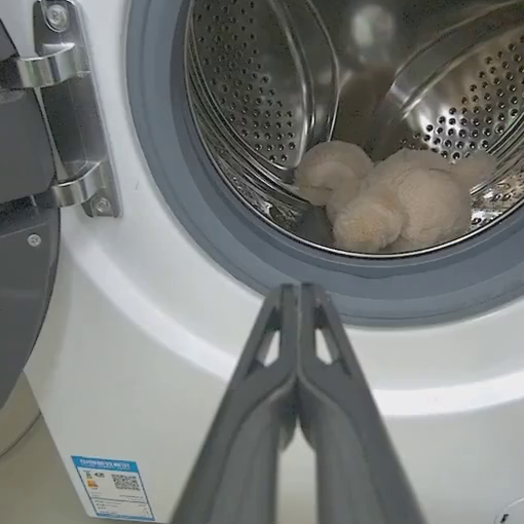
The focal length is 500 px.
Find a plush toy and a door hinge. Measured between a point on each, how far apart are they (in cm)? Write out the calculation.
Plush toy: pixel (397, 203), depth ≈ 54.3 cm
Door hinge: pixel (53, 73), depth ≈ 29.1 cm
Offset in the image plane ≈ 25.0 cm
Depth offset = 54.3 - 29.1 = 25.2 cm
Distance = √(offset in the image plane² + depth offset²) = √(25.0² + 25.2²) = 35.5 cm
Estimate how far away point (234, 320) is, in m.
0.416
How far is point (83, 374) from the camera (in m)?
0.437
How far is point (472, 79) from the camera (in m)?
0.680
